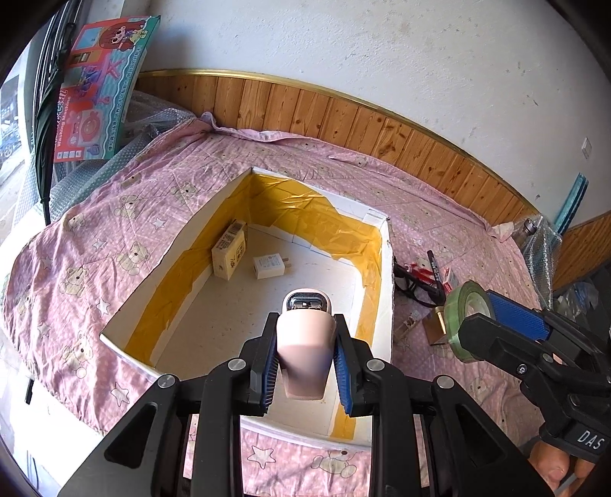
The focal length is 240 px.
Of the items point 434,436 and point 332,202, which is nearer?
point 434,436

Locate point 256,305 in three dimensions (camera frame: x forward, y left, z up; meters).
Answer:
(0.314, 0.067, -0.064)

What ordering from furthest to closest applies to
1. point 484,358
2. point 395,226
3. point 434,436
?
1. point 395,226
2. point 484,358
3. point 434,436

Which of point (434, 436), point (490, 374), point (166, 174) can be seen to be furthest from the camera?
point (166, 174)

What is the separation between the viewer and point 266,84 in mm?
566

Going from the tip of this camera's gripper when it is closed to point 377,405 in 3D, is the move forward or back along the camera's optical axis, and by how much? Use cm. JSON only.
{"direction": "back", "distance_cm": 6.9}

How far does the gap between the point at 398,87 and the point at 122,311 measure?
0.800 m

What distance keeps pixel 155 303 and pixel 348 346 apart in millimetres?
203

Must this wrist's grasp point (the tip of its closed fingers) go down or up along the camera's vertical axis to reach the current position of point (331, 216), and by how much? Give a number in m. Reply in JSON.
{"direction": "up", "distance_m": 0.101}

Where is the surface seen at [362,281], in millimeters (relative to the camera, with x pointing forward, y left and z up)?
(354, -88, -35)

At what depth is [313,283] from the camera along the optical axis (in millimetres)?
367

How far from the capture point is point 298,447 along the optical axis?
194mm

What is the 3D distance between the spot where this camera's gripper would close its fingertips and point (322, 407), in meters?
0.180

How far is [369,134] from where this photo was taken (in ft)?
2.131

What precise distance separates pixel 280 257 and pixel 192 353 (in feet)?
0.620

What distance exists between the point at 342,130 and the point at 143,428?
78.0 cm

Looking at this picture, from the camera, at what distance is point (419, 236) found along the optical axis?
535 mm

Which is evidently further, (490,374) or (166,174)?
(166,174)

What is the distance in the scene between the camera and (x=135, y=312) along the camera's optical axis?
0.164 meters

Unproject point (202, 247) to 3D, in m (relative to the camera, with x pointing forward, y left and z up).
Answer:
(0.277, 0.130, 0.014)

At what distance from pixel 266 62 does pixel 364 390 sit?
31.13 inches

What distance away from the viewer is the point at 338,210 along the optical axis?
34.7 centimetres

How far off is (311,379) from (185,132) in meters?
0.702

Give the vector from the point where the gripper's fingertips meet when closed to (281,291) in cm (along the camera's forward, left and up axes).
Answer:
(21.1, 3.5, -1.3)

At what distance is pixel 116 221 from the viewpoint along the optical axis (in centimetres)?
32.9

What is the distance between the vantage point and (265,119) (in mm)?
651

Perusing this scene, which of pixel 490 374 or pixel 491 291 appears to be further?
pixel 490 374
